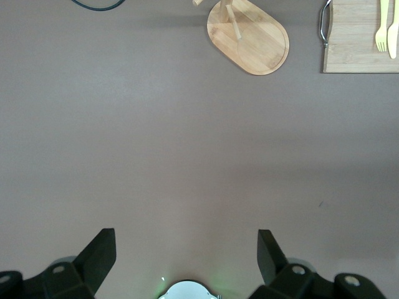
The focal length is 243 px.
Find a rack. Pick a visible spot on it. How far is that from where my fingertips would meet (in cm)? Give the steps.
Where the fingertips would meet: at (186, 243), depth ≈ 16.4 cm
Rack: at (250, 35), depth ≈ 59.4 cm
Forward = object depth − fingertip depth = 59.4 − 16.4 = 43.0 cm
Right of the fingertips ≈ 13.1 cm
Down from the fingertips ≈ -35.2 cm
Total distance = √(forward² + right² + down²) = √(43.0² + 13.1² + (-35.2)²) = 57.1 cm
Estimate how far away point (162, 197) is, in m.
0.69
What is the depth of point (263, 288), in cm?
8.6
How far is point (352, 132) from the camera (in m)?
0.64
